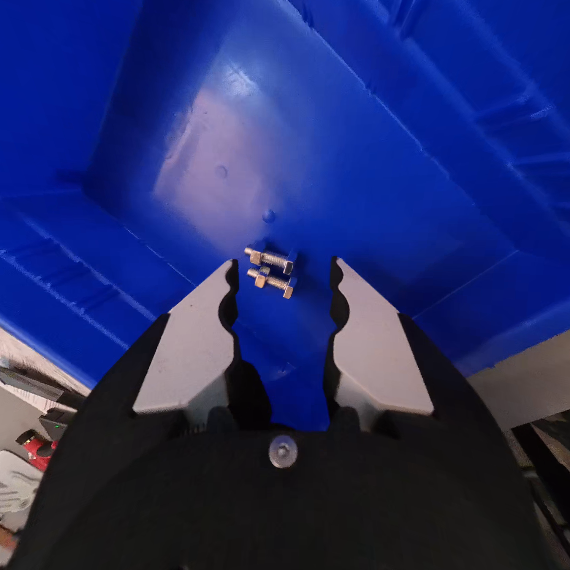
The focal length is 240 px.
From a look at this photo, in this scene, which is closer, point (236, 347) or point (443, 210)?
point (236, 347)

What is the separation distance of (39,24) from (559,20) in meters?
0.20

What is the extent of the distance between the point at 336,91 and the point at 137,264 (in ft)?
0.59

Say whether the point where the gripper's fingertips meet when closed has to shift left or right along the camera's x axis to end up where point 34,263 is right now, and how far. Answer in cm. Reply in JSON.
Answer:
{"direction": "left", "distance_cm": 15.0}

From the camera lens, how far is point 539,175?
88mm

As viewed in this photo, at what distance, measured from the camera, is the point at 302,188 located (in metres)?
0.16

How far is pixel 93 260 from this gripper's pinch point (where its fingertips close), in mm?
135

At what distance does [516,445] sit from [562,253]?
5.155ft

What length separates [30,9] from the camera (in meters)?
0.11

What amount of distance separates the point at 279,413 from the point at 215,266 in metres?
0.13

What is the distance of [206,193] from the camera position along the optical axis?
17.5 centimetres

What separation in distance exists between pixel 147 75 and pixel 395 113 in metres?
0.15

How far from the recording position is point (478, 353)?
0.13 m

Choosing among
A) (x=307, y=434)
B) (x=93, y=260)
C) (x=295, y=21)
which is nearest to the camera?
(x=307, y=434)

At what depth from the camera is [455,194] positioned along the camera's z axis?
0.14m

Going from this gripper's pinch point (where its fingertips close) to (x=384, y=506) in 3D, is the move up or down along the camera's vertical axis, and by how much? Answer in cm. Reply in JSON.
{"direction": "down", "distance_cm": 5.4}

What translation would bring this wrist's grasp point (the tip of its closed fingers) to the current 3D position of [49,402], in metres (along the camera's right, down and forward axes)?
(-0.388, 0.209, 0.243)

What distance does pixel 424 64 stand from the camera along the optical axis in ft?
0.29

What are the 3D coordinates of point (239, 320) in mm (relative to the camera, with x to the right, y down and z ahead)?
(-41, 33, 218)

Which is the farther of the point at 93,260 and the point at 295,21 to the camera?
the point at 93,260

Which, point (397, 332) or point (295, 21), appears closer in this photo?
point (397, 332)

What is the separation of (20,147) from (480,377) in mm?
355

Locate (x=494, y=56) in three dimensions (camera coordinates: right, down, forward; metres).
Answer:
(0.058, -0.064, 0.067)

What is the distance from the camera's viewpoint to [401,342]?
7.9 cm

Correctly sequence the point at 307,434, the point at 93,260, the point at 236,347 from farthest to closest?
1. the point at 93,260
2. the point at 236,347
3. the point at 307,434

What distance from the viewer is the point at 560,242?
111mm

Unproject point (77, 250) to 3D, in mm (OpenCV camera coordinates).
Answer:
(-142, -24, 164)
